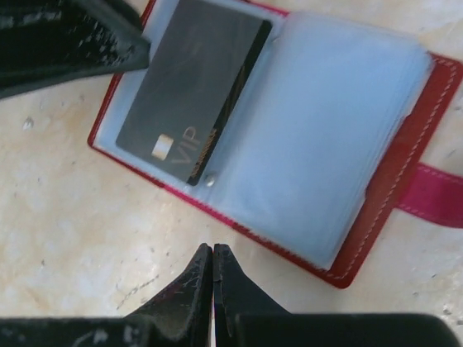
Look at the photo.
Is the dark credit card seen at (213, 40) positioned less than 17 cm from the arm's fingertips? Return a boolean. True
